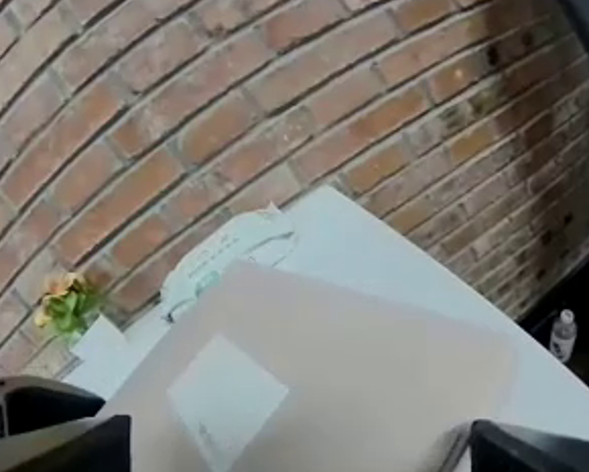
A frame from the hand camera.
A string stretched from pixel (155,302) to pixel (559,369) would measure 20.2 inches.
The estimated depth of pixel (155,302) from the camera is 18.6 inches.
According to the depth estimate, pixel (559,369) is 4.9 inches from the camera.
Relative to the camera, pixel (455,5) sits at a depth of 15.9 inches.
